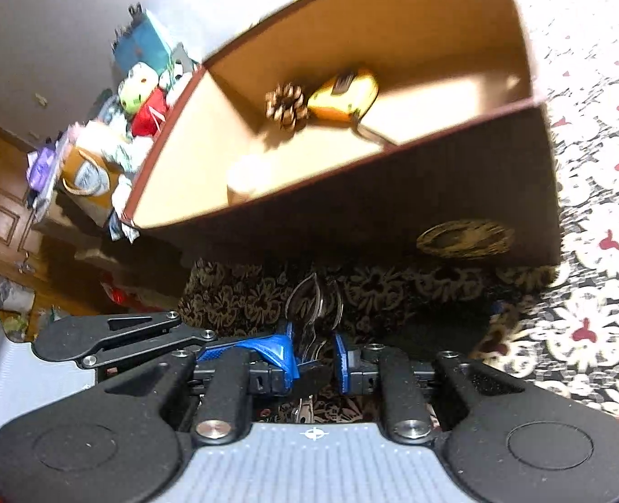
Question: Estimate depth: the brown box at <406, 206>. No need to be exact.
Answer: About 0.12 m.

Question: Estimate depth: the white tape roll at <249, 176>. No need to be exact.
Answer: About 0.33 m.

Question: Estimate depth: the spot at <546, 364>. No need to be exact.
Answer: About 0.13 m.

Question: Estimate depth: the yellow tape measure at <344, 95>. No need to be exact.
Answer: About 0.28 m.

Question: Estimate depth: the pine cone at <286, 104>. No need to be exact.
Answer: About 0.31 m.

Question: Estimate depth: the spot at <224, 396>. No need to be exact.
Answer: About 0.07 m.

